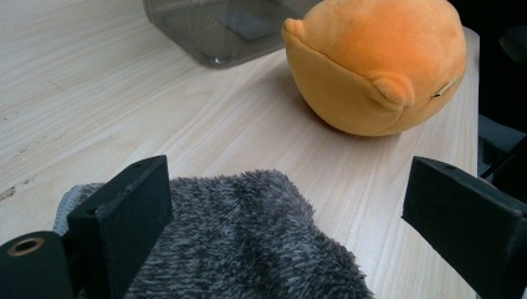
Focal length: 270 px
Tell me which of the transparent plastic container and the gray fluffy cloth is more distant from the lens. transparent plastic container
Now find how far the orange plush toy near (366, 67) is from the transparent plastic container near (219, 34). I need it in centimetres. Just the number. 12.8
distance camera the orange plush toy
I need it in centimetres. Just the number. 17.0
